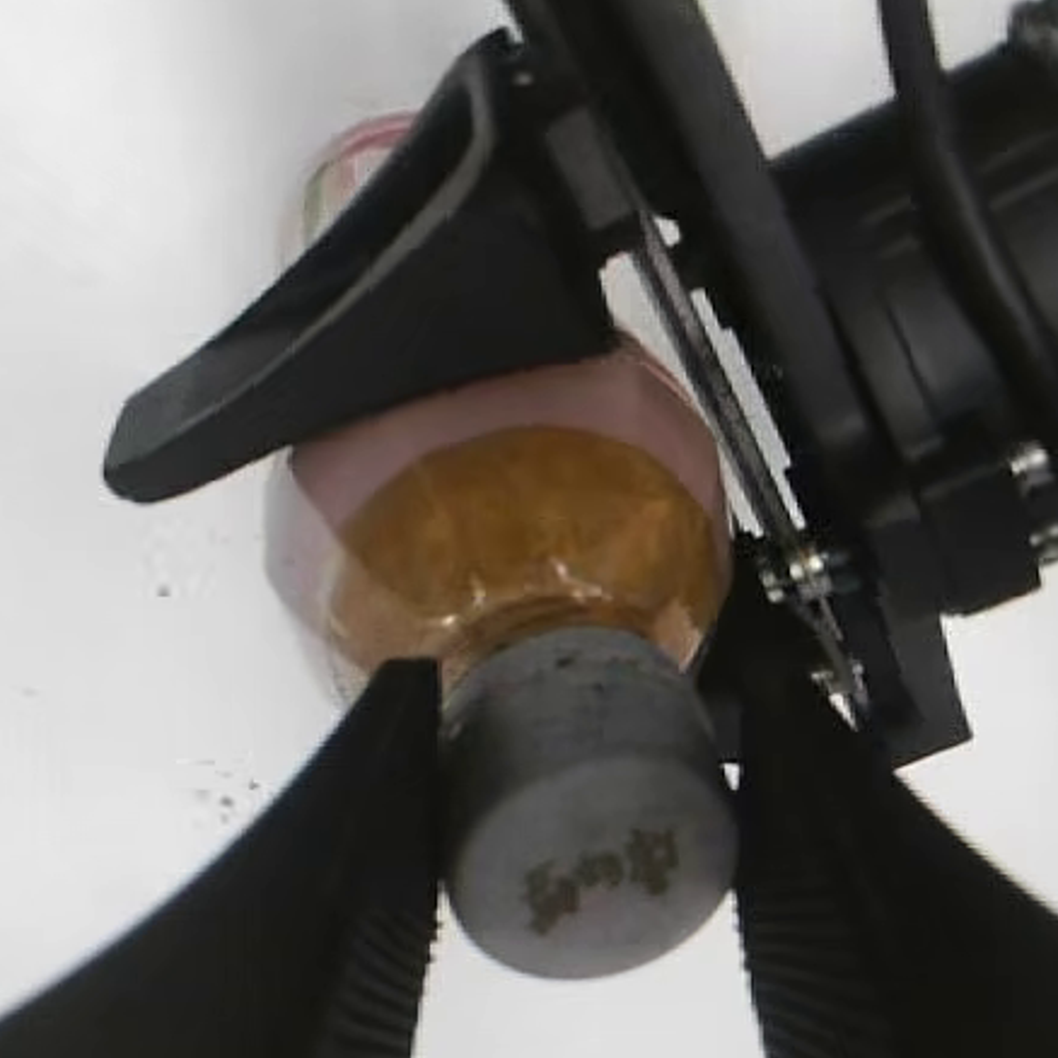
how wide would u say the grey cap at pixel (588, 798) is
Answer in centimeters.
2.6
What is the depth value of the grey cap at pixel (588, 798)? Answer in centimeters.
10.4
